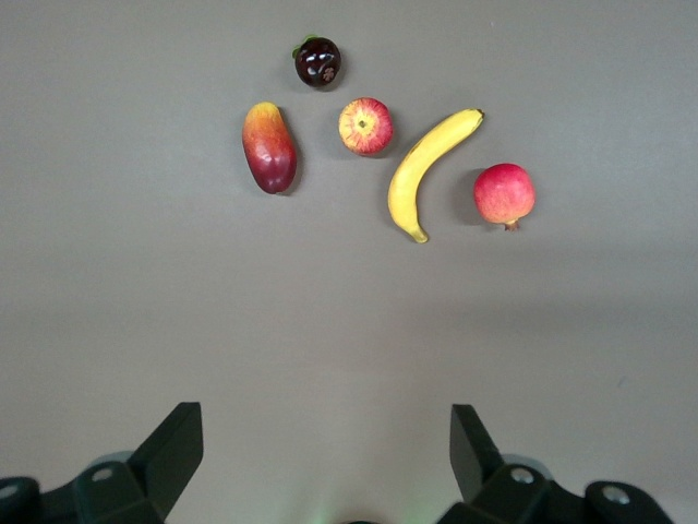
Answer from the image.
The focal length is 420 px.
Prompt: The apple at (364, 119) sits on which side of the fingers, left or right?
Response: right

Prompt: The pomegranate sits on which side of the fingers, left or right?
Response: right

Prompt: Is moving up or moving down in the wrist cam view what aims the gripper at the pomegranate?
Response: up

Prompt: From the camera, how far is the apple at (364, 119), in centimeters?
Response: 53.3 centimetres

